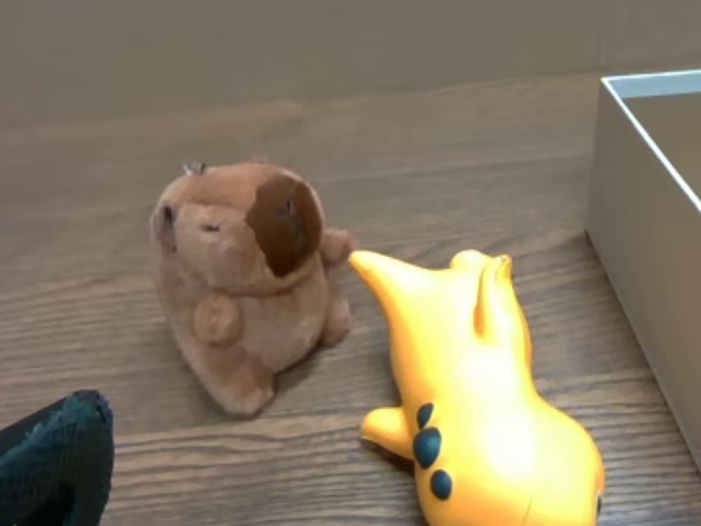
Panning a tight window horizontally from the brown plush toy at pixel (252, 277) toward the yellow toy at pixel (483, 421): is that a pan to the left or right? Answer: Right.
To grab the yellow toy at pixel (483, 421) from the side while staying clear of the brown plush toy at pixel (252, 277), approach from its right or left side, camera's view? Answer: Right.
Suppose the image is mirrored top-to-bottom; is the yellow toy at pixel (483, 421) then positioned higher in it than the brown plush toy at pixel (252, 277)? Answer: Yes.
